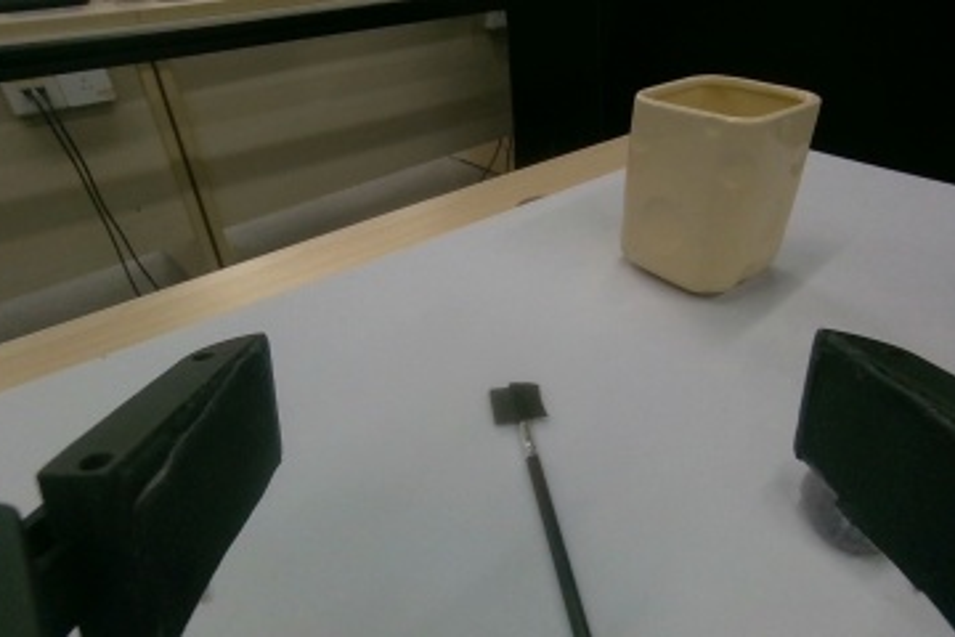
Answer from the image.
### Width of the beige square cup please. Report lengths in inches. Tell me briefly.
About 3.7 inches, judging by the image.

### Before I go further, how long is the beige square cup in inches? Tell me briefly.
5.2 inches, roughly.

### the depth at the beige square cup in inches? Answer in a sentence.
The beige square cup sits about 11.3 inches away.

